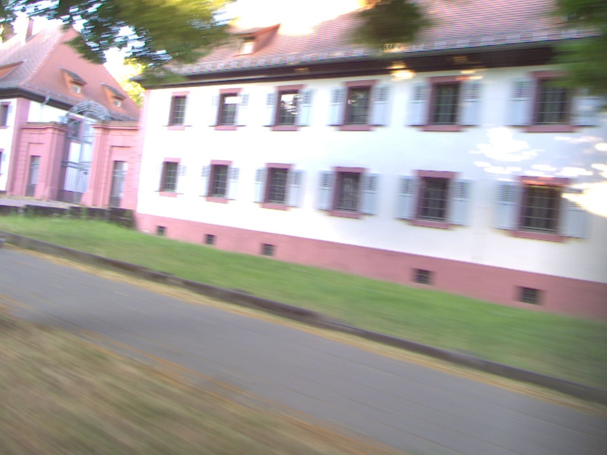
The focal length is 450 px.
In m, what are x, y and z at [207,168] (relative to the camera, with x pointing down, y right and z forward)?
(-2.49, -4.16, 19.60)

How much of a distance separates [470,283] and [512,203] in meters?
2.61

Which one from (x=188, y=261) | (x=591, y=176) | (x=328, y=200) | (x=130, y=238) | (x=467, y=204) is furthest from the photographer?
(x=328, y=200)

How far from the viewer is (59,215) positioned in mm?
18755

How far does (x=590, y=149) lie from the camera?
1222 centimetres

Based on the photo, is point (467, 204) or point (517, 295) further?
point (467, 204)

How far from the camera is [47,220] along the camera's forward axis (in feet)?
57.9

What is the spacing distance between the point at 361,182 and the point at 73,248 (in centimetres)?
1134

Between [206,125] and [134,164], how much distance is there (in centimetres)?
525

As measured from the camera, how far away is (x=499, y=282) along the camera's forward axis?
13182 millimetres

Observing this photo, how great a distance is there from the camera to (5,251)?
30.1 feet

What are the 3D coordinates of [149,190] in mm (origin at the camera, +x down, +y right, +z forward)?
(-1699, -7290, 21526)

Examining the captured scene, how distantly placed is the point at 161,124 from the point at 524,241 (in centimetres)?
1632

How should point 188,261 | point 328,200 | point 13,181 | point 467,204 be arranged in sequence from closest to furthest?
point 188,261, point 467,204, point 328,200, point 13,181

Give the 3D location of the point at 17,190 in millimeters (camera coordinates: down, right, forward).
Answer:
(-2216, -17764, 28253)

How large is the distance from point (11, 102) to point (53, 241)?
23.2 meters

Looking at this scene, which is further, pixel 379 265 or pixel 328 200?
pixel 328 200

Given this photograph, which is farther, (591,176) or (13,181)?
(13,181)

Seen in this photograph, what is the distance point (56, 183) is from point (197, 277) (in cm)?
2209

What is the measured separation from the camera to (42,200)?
26.2m

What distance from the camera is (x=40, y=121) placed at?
1151 inches

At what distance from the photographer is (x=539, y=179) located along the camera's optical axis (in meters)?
12.8

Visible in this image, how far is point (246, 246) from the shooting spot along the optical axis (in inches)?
713
